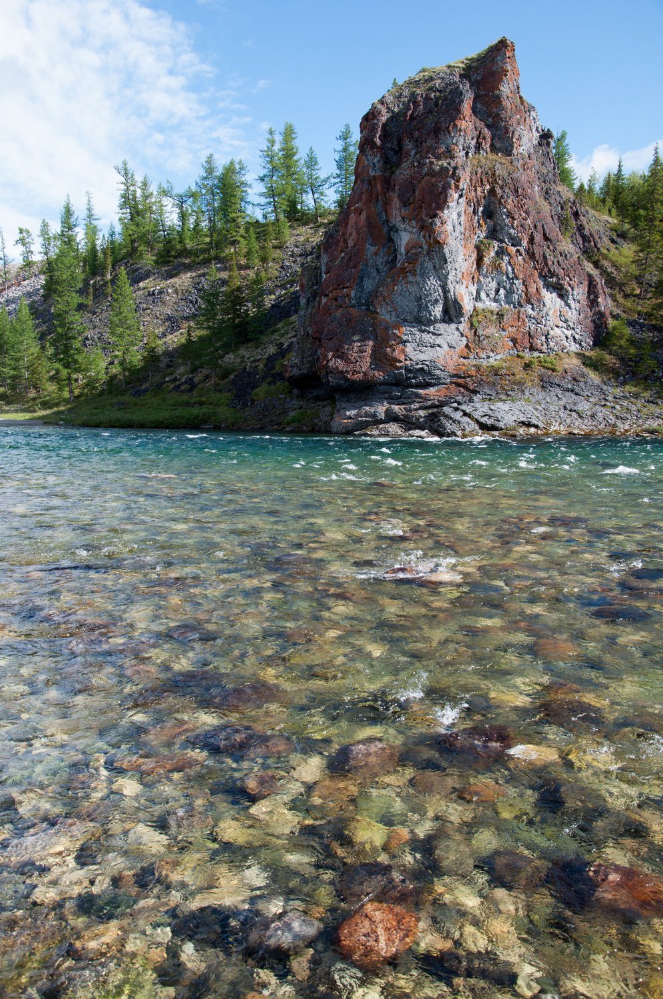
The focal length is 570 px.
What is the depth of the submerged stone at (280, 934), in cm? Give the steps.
Endpoints: (248, 944), (322, 924)
Real size ≈ 34.9 cm
Size in the image = √((322 − 248)² + (944 − 924)²) = 77 px
Depth = focal length × real size ÷ size in the image = 570 × 34.9 ÷ 77 = 258.4 cm
